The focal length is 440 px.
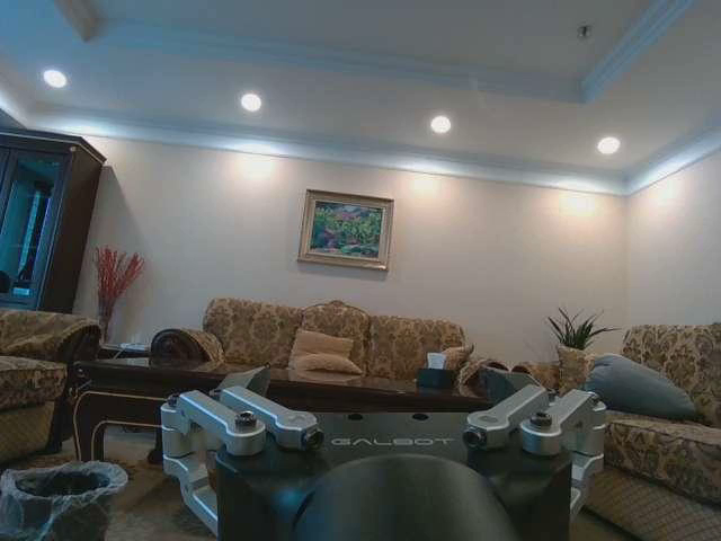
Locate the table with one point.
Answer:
[283, 395]

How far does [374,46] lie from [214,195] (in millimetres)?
1876

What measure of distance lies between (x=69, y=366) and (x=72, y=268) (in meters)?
1.86

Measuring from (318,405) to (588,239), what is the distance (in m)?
3.52

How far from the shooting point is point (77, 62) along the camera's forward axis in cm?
326.5

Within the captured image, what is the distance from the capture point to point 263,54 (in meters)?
3.01

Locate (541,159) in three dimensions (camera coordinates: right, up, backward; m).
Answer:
(1.727, 1.094, -4.116)

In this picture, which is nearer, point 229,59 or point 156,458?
point 156,458

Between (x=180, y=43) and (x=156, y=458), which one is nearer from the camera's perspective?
(x=156, y=458)

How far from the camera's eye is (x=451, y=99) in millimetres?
3312

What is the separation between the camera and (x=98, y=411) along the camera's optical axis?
5.002 feet

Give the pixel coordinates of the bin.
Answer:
(56, 496)

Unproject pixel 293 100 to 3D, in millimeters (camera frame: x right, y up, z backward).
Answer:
(-503, 1408, -3532)

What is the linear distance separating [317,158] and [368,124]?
0.58 m

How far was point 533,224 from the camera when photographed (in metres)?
4.09

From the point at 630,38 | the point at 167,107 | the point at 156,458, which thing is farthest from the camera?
the point at 167,107

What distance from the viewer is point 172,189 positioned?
390.7 cm

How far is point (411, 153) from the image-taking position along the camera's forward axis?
13.457ft

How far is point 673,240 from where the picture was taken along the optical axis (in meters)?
3.55
